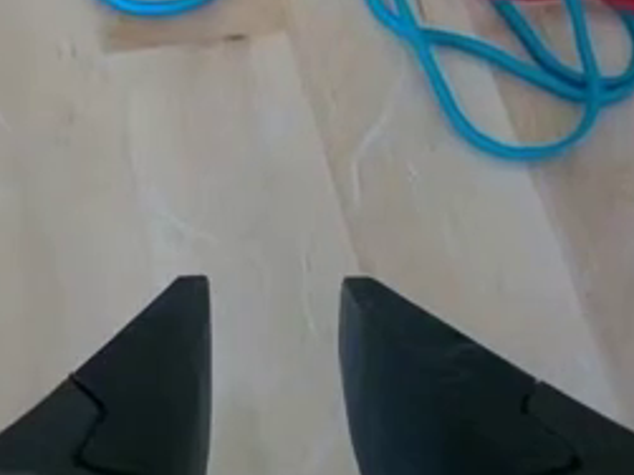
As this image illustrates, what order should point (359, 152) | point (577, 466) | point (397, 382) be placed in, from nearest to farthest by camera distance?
point (577, 466)
point (397, 382)
point (359, 152)

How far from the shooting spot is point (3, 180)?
0.527ft

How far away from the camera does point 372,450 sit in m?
0.096

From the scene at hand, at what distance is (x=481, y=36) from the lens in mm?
201

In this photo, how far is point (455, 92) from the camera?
195 mm

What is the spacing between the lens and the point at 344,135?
0.603 ft

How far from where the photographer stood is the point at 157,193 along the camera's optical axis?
0.168m

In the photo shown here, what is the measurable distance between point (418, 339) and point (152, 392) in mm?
29

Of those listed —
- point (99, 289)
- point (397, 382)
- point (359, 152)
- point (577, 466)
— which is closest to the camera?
point (577, 466)

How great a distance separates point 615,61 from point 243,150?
0.097m

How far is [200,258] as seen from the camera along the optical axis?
0.547 feet

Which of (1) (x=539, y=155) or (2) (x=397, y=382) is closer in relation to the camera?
(2) (x=397, y=382)

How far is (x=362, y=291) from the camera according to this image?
104mm

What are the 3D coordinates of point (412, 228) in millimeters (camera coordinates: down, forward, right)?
(-2, 181, 20)

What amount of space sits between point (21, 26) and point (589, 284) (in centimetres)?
13.7

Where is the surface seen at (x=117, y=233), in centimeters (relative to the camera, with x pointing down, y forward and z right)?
(-0.1, 16.4, -4.1)

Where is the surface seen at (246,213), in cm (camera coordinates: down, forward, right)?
(-0.5, 17.2, -1.5)

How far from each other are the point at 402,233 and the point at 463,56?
1.91 inches

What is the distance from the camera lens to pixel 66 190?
16.4 centimetres

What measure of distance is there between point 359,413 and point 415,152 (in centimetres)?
9.8

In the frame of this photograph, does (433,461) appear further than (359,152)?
No

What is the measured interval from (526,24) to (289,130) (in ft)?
0.219
